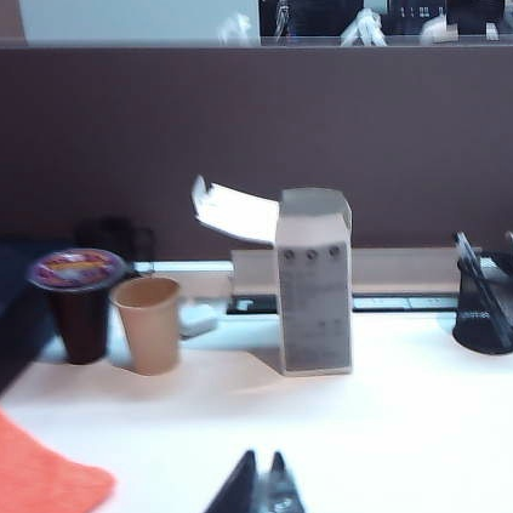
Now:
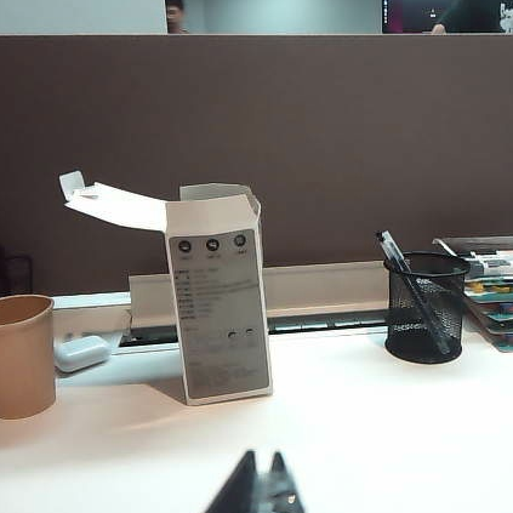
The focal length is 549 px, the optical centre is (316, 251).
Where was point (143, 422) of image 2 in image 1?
[250, 388]
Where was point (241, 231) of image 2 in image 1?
[336, 243]
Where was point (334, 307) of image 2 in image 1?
[411, 287]
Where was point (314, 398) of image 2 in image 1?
[388, 379]
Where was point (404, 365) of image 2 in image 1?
[468, 354]
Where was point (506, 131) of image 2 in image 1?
out of view
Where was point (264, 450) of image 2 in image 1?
[346, 423]
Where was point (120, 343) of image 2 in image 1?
[226, 311]
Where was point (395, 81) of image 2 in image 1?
[483, 82]
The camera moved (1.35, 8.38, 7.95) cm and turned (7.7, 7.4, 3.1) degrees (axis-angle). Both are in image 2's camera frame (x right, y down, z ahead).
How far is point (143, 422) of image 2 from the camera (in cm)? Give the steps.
Match in image 1: (250, 388)
Lens distortion: small
Corrected for the turn = (250, 388) rotated by (-7.7, -7.4, -3.1) degrees = (182, 480)
Shift in y = 480 - 422 = 58 px
Pixels from centre = 480 - 251 = 229 px
Depth = (focal length * move down - pixels from centre * move ahead) / shift = (549 * 8.38 - 229 * 7.95) / 58 = (4600.62 - 1820.55) / 58 = 2780.07 / 58 = 47.9 cm
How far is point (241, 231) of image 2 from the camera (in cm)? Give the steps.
Match in image 1: (336, 243)
Lens distortion: small
Corrected for the turn = (336, 243) rotated by (-7.7, -7.4, -3.1) degrees = (266, 318)
Shift in y = 318 - 231 = 87 px
Pixels from centre = 318 - 251 = 67 px
Depth = (focal length * move down - pixels from centre * move ahead) / shift = (549 * 8.38 - 67 * 7.95) / 87 = (4600.62 - 532.65) / 87 = 4067.97 / 87 = 46.8 cm
